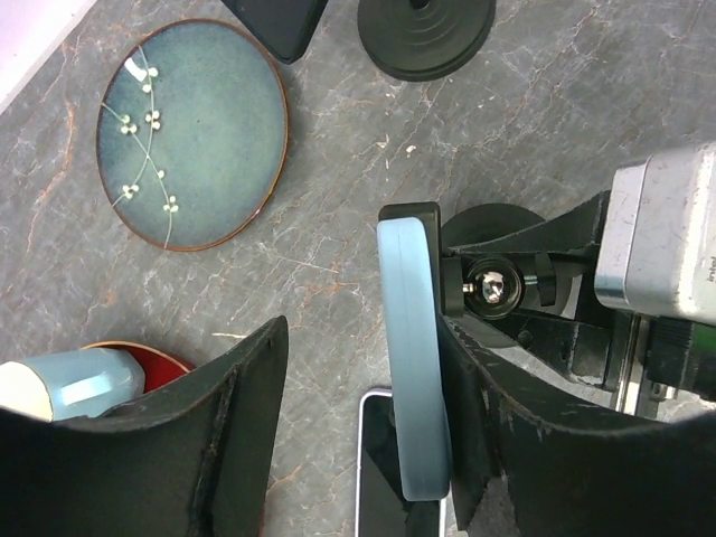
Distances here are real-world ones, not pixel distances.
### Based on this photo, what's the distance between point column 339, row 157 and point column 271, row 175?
Looks like 0.062 metres.

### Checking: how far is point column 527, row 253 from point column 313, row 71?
Around 0.281 metres.

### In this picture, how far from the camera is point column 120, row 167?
About 0.434 metres.

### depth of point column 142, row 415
Maybe 0.069 metres.

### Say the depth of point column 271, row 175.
0.383 metres or so.

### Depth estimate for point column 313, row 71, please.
The camera is 0.391 metres from point column 313, row 71.

